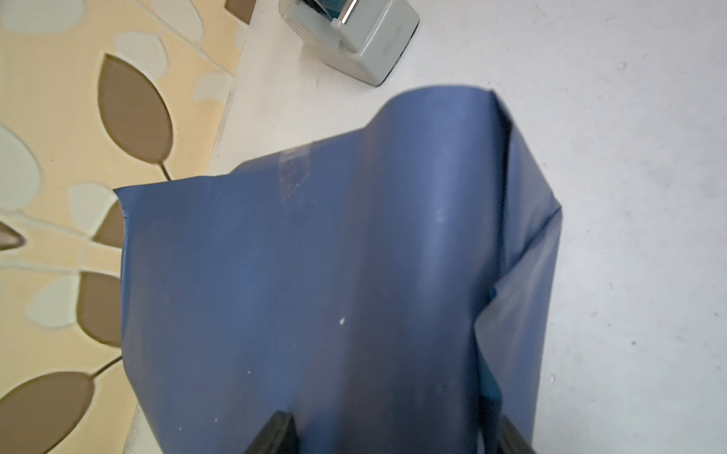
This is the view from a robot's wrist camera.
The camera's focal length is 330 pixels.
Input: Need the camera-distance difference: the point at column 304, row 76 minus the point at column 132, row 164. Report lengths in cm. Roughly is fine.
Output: -10 centimeters
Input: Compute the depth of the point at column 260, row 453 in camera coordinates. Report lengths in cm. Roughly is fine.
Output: 8 centimeters
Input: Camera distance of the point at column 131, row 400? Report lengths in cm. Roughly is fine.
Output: 42 centimeters
